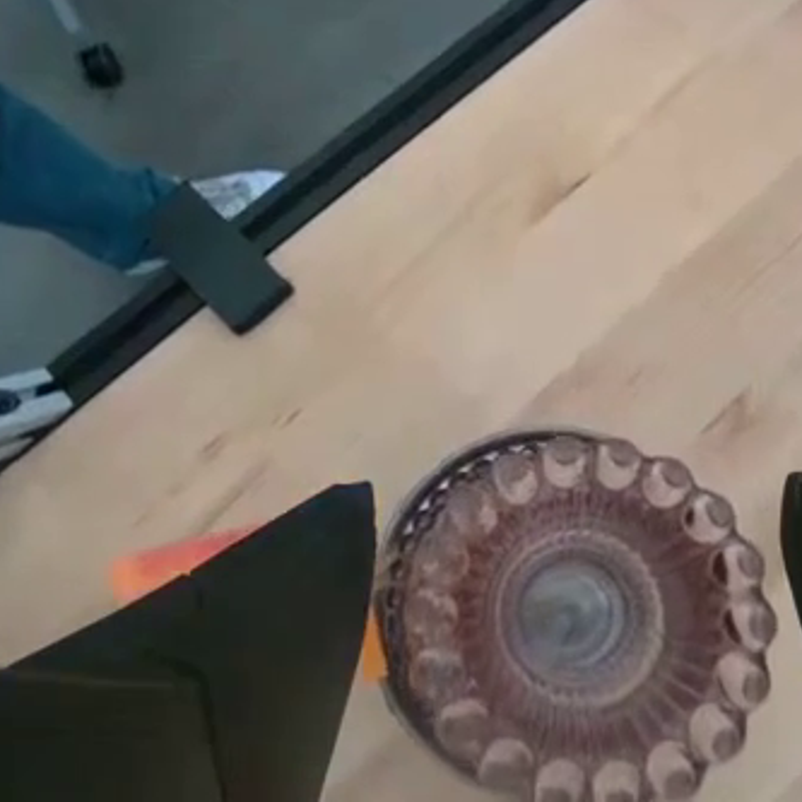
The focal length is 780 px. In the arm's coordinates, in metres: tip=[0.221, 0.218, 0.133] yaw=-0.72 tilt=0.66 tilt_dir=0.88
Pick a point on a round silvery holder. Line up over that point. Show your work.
Round silvery holder: at (574, 612)
Spot straight below the gripper: (583, 507)
Offset right in the picture ≈ -0.002 m
Offset up in the picture ≈ -0.014 m
Picture right, in the arm's axes = (cos(yaw), sin(yaw)) = (cos(-0.72), sin(-0.72)) = (0.752, -0.659)
Picture up, in the arm's axes = (-sin(yaw), cos(yaw)) = (0.659, 0.752)
Move = offset right × picture right + offset up × picture up = -0.002 × (0.752, -0.659) + (-0.014) × (0.659, 0.752) = (-0.011, -0.009) m
Goal = tip + move = (0.221, 0.218) + (-0.011, -0.009) = (0.210, 0.209) m
Distance to move = √((-0.011)² + (-0.009)²) = 0.014 m
Lined up before moving (within 0.02 m)? 0.014 < 0.02, so yes
